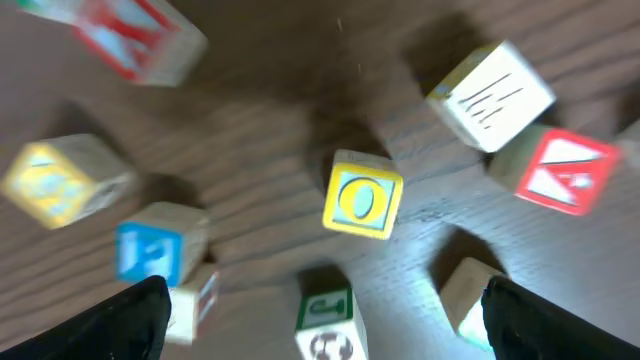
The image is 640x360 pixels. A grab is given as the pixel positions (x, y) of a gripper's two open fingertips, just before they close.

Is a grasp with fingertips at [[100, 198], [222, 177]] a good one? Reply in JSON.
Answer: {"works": false, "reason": "slips"}

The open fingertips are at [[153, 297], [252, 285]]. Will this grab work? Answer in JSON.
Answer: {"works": true}

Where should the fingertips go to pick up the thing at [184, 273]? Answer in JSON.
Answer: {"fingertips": [[115, 268], [249, 257]]}

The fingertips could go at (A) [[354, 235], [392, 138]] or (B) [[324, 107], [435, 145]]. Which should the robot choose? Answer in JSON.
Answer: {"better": "A", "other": "slips"}

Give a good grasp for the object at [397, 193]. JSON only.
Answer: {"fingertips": [[307, 173], [413, 196]]}

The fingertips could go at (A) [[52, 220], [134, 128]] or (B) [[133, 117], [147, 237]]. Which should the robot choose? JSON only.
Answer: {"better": "A", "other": "slips"}

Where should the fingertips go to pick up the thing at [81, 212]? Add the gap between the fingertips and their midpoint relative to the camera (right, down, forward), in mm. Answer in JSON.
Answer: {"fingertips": [[54, 119], [120, 223]], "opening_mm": 61, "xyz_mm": [-121, -4, 167]}

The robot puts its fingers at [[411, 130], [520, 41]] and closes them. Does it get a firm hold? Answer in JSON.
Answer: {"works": true}

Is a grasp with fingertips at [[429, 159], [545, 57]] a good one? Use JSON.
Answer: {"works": true}

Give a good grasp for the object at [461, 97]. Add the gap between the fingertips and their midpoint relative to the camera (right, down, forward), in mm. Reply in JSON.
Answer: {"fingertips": [[424, 138], [527, 54]], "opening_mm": 55, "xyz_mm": [68, -36, 144]}

